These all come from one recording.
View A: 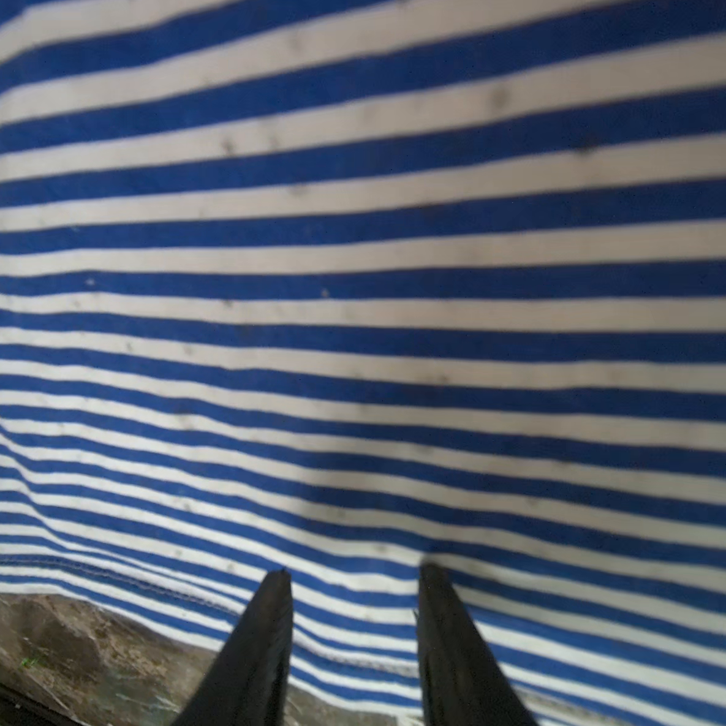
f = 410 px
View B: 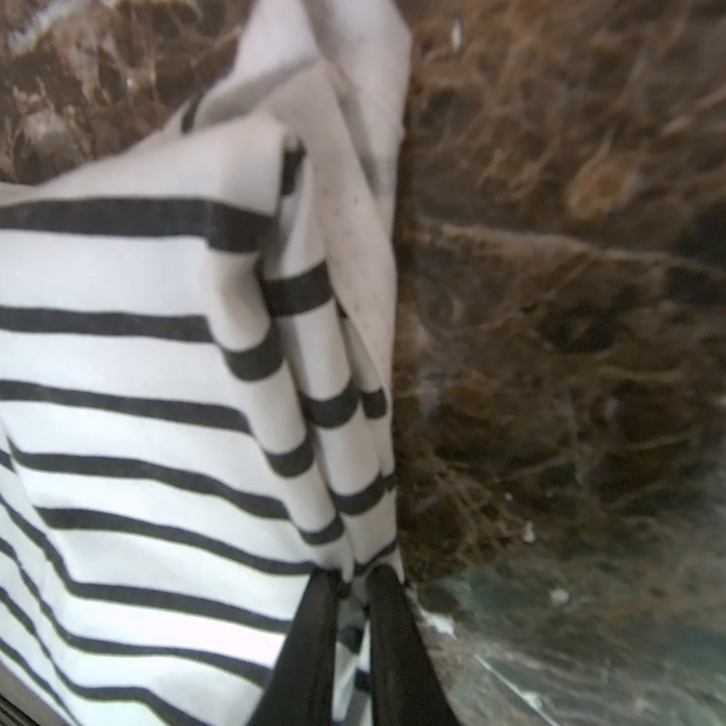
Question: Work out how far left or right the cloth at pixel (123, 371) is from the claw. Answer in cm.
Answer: 4.7 to the left

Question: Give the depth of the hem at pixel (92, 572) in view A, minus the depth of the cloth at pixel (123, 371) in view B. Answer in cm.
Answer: 6.8

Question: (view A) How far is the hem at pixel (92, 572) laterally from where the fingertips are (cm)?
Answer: 9.7 to the left

